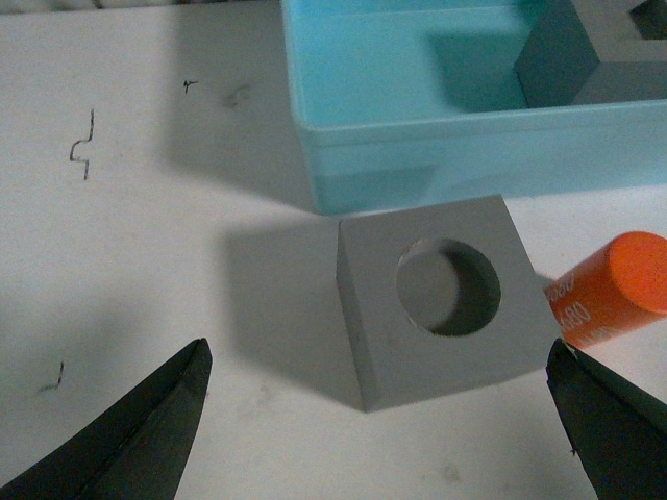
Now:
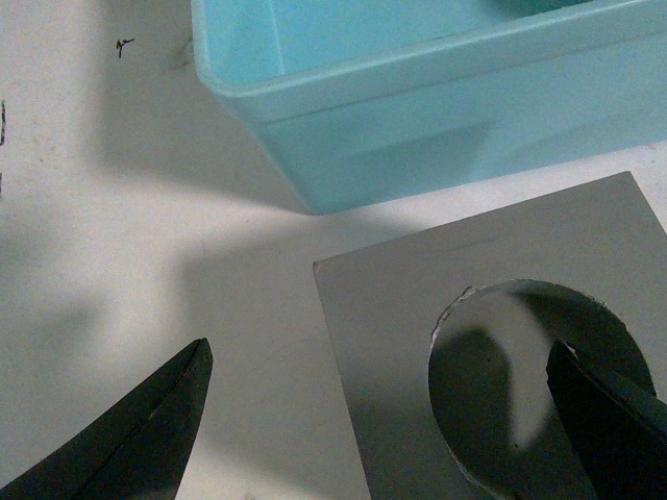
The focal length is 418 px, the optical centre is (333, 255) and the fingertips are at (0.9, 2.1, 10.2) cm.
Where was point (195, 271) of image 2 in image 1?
[235, 242]
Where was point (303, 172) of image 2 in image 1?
[327, 181]
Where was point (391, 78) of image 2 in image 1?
[391, 133]
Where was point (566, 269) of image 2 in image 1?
[466, 234]
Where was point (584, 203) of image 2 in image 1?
[478, 205]
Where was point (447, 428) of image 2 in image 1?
[403, 302]
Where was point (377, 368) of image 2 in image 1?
[371, 271]
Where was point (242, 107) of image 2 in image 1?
[313, 137]
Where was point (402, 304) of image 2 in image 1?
[385, 243]
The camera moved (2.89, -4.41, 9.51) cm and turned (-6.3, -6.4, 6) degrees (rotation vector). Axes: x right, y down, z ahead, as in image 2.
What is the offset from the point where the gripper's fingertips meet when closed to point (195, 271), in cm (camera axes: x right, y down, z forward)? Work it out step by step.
In image 1: (235, 242)
Lens distortion: small
Corrected for the turn = (235, 242) rotated by (6.3, 6.4, -6) degrees = (279, 204)
Shift in x = 279 - 195 = 84 px
Pixels from centre = 279 - 333 = -54 px
Depth = (focal length * move right - pixels from centre * move ahead) / shift = (418 * 2.89 - (-54) * 9.51) / 84 = (1208.02 - (-513.54)) / 84 = 1721.56 / 84 = 20.5 cm
Right of the camera = (x - centre x) * depth / focal length = (195 - 333) * 20.5 / 418 = -6.8 cm
Down from the camera = (y - centre y) * depth / focal length = (271 - 255) * 20.5 / 418 = 0.8 cm
Offset = (right, down, depth) - fingertips = (-6.8, 0.8, 20.5) - (0.9, 2.1, 10.2) = (-7.7, -1.3, 10.3) cm
Between the fingers? no
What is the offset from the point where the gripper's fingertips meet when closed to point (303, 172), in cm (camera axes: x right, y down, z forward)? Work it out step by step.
In image 1: (327, 181)
Lens distortion: small
Corrected for the turn = (327, 181) rotated by (6.3, 6.4, -6) degrees = (364, 131)
Shift in x = 364 - 303 = 61 px
Pixels from centre = 364 - 333 = 31 px
Depth = (focal length * move right - pixels from centre * move ahead) / shift = (418 * 2.89 - 31 * 9.51) / 61 = (1208.02 - 294.81) / 61 = 913.21 / 61 = 15.0 cm
Right of the camera = (x - centre x) * depth / focal length = (303 - 333) * 15.0 / 418 = -1.1 cm
Down from the camera = (y - centre y) * depth / focal length = (172 - 255) * 15.0 / 418 = -3.0 cm
Offset = (right, down, depth) - fingertips = (-1.1, -3.0, 15.0) - (0.9, 2.1, 10.2) = (-2.0, -5.1, 4.8) cm
Between the fingers? no
